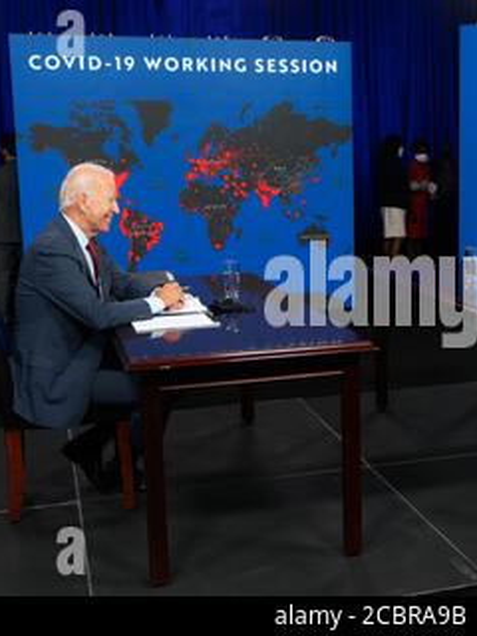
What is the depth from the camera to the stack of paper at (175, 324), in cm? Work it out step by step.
Opposite edges: (132, 328), (217, 321)
True size parallel to the image plane: about 28.0 cm
Size in the image = sqrt((217 - 132)^2 + (328 - 321)^2) = 85 px
Focal length: about 940 px
Depth = focal length * true size / size in the image = 940 * 28.0 / 85 = 309.6 cm
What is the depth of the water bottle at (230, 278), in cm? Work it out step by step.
Opposite edges: (233, 259), (233, 302)
True size parallel to the image plane: about 16.2 cm
Size in the image = 302 - 259 = 43 px
Depth = focal length * true size / size in the image = 940 * 16.2 / 43 = 354.1 cm
